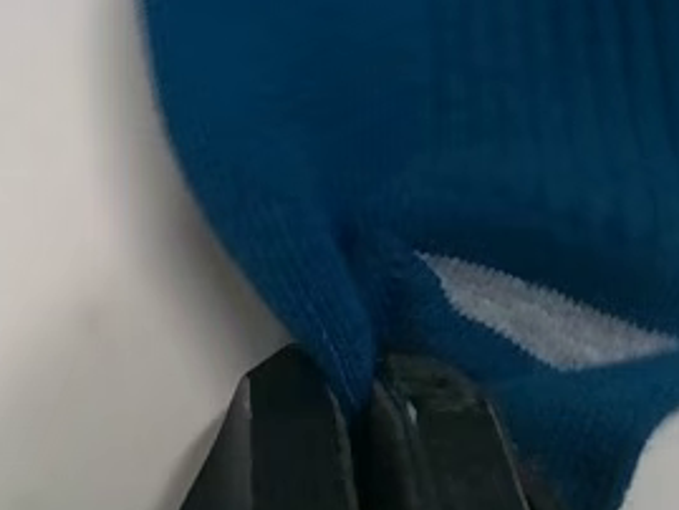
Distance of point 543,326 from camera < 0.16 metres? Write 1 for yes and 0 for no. 1
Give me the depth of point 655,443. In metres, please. ~0.103 metres
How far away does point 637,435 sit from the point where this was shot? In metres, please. ~0.097 metres
